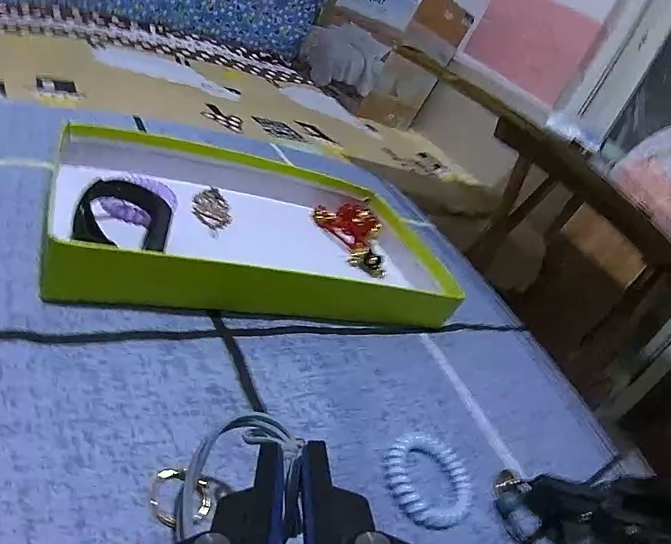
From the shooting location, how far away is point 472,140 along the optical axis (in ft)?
4.781

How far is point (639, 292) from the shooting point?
44.52 inches

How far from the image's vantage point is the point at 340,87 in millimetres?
1406

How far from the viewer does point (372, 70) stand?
131.6 cm

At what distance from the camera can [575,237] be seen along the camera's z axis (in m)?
1.286

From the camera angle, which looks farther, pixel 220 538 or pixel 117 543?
pixel 117 543

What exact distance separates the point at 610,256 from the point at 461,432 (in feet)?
4.073

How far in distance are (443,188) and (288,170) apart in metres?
0.729

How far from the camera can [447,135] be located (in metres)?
1.516

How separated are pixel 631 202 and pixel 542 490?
0.416 metres

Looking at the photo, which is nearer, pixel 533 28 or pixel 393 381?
pixel 393 381

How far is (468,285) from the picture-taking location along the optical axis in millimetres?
446

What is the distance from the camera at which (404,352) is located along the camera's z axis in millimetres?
286

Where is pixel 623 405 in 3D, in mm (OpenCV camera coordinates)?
(923, 376, 1164)

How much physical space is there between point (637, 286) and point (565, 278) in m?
0.241

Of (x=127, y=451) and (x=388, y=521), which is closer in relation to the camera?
(x=127, y=451)

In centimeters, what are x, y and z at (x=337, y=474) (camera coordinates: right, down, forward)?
(0.2, 8.7, 18.0)
